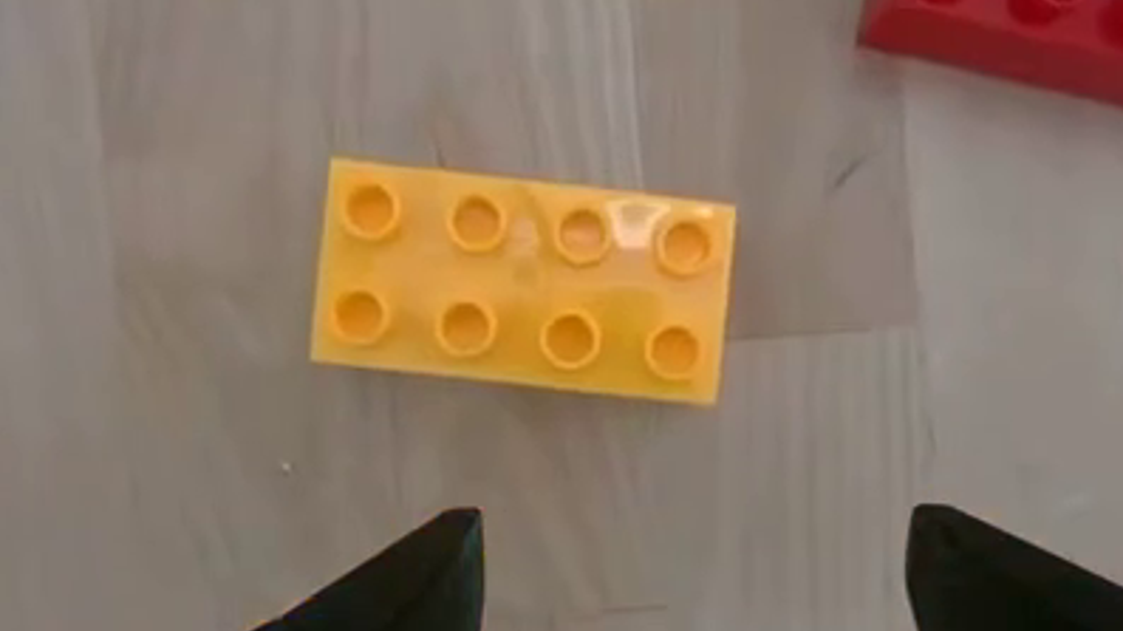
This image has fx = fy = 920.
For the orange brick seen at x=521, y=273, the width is 3.0cm.
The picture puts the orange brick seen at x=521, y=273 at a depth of 13.7cm.
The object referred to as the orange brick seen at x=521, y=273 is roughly 6.2cm long.
